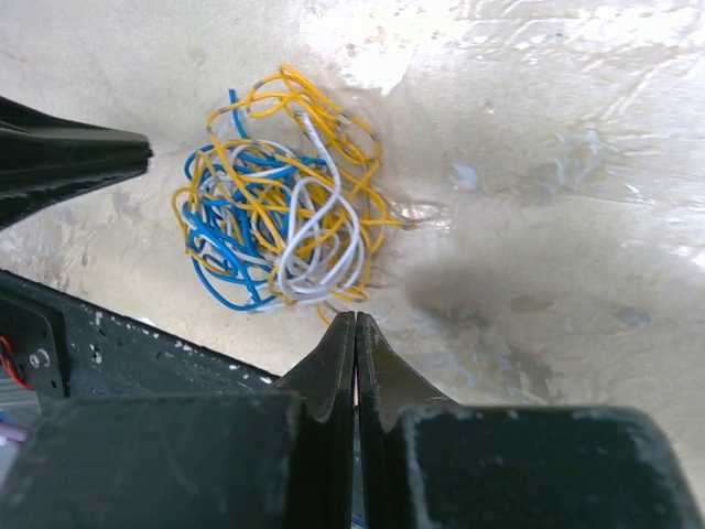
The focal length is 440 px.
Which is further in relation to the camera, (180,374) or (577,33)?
(180,374)

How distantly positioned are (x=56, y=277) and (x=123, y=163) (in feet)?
0.638

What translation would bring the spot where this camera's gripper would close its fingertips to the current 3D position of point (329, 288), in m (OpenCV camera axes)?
(-0.010, -0.012, 0.009)

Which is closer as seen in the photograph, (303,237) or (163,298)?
(303,237)

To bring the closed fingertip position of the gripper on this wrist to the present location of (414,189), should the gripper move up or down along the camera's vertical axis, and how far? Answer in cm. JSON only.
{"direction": "up", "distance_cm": 4.7}

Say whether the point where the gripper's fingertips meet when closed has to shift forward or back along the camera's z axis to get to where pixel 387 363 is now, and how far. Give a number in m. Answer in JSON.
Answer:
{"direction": "back", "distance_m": 0.053}

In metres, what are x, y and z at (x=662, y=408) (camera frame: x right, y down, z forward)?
(0.098, 0.044, 0.139)

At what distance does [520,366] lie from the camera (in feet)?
0.514

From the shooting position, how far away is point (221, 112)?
0.184 metres

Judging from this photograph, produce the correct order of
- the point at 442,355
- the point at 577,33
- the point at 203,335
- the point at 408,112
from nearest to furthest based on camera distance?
the point at 577,33 < the point at 408,112 < the point at 442,355 < the point at 203,335

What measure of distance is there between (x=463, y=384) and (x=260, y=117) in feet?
0.441

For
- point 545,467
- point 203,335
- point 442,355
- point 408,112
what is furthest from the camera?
point 203,335

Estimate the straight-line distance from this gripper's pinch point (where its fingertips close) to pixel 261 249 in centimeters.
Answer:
4.7

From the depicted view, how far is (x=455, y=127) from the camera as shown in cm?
14.4

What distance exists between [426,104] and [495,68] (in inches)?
0.94

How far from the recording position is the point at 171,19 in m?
0.184

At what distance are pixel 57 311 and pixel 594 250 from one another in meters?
0.319

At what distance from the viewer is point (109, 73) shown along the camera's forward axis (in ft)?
0.688

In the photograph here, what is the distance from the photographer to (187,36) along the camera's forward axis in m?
0.182

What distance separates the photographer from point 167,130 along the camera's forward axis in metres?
0.203

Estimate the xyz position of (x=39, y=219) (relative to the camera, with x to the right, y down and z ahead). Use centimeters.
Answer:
(-20.7, -3.3, 27.5)

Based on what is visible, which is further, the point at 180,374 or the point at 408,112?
the point at 180,374

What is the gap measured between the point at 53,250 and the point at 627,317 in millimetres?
319

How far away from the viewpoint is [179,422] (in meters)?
0.033

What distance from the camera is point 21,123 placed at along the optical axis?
13.2cm

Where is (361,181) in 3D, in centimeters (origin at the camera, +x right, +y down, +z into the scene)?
(0.0, -3.4, 16.3)
